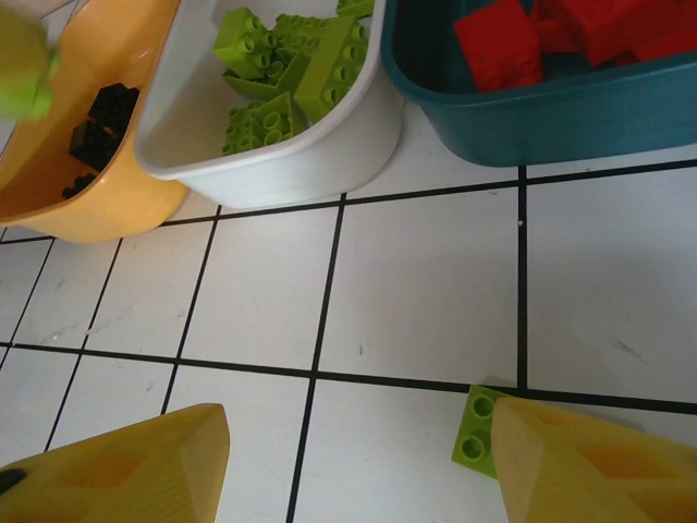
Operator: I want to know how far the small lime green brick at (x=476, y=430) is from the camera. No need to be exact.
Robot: I'd say 17 centimeters.
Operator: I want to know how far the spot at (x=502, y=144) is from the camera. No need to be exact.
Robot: I'd say 19 centimeters.
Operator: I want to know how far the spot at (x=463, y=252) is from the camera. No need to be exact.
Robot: I'd say 21 centimeters.
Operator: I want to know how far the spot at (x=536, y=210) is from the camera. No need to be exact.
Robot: I'd say 20 centimeters.
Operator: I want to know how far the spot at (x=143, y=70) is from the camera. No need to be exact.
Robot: I'd say 42 centimeters.
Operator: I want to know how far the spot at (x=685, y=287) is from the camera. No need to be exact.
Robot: I'd say 16 centimeters.
